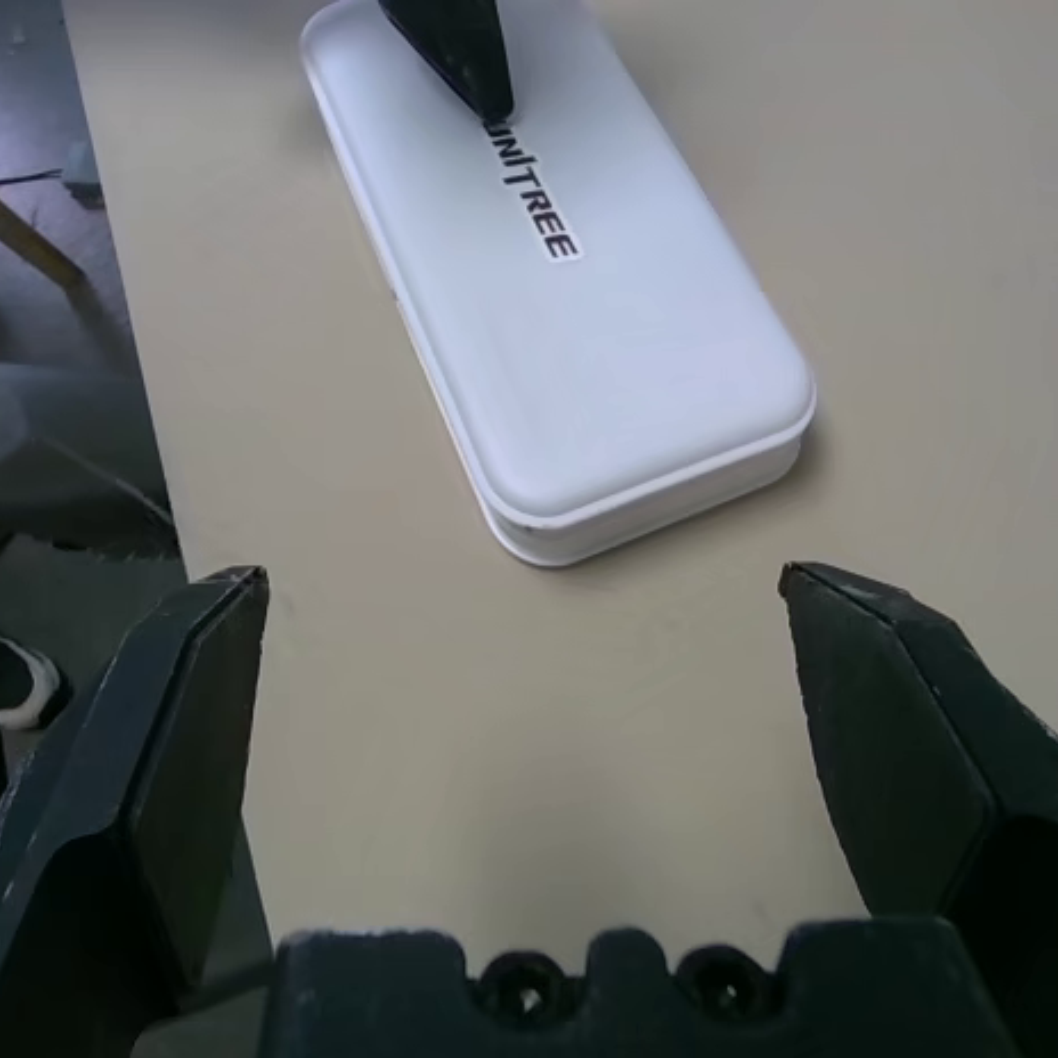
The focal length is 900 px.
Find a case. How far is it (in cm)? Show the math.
Location: (584, 297)
Opposite edges: (400, 306), (697, 183)
Span in pixels = sqrt((697 - 400)^2 + (306 - 183)^2) = 321 px
Real span: about 8.8 cm
Depth = focal length * real span / span in pixels = 900 * 8.8 / 321 = 24.7 cm
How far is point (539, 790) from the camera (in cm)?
21.5
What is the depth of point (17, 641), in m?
1.04
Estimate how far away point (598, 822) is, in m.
0.21
